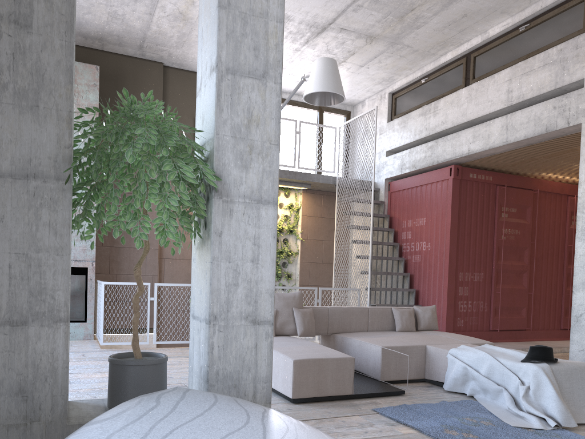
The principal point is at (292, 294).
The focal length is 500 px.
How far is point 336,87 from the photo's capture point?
505 centimetres

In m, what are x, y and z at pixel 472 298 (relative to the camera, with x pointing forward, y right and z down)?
(8.97, 3.23, 0.07)

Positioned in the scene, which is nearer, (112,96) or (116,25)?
(116,25)

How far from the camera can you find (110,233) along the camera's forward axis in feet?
30.1

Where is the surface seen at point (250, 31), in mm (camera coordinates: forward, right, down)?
(2921, -245, -1535)

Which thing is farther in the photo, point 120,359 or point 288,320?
point 288,320

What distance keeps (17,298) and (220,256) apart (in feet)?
3.48

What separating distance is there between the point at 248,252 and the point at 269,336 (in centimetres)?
53

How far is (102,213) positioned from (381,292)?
8049mm

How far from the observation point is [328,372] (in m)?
4.72

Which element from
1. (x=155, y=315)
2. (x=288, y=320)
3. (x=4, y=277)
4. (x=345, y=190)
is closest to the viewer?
(x=4, y=277)

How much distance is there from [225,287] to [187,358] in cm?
421

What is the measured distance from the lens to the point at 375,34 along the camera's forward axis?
8064 mm

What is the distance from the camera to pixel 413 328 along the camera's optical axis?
22.7ft

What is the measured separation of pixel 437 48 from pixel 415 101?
1.20 metres

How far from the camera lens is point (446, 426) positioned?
3.96 m

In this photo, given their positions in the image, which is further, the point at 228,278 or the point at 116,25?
the point at 116,25

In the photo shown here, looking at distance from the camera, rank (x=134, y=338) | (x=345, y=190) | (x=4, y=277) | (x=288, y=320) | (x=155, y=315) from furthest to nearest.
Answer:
(x=345, y=190) > (x=155, y=315) > (x=288, y=320) > (x=134, y=338) > (x=4, y=277)

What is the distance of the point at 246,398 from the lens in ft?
9.90

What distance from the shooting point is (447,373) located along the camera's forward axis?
5445 mm

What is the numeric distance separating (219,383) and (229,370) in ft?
0.33

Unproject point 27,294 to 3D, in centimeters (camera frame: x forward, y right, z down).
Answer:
(251, -133, 0)

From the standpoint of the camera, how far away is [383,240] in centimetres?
1030
